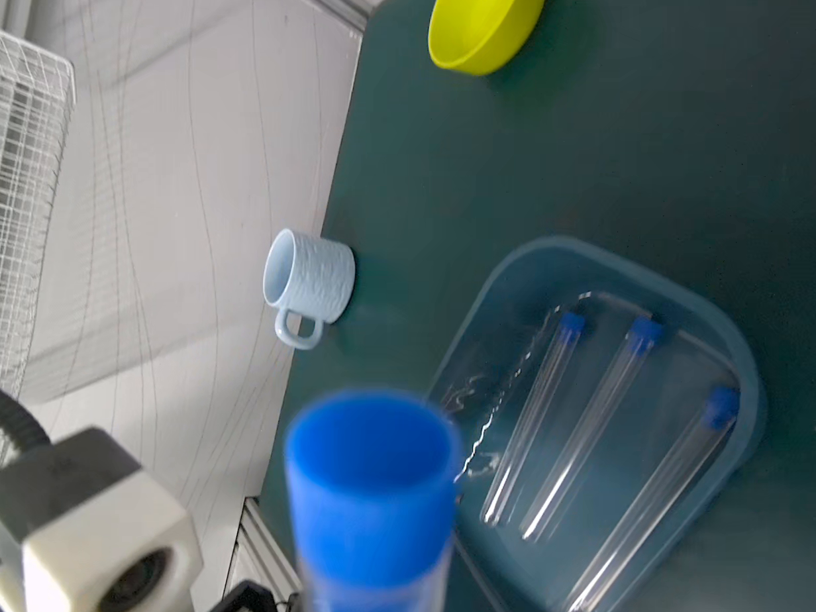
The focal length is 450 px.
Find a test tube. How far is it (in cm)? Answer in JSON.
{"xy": [550, 505], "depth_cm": 30.4}
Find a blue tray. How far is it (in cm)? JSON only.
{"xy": [510, 585], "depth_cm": 31.7}
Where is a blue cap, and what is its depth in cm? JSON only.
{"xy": [722, 403], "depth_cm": 23.6}
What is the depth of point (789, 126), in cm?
23.7
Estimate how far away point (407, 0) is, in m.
0.583
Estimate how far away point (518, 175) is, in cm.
37.9
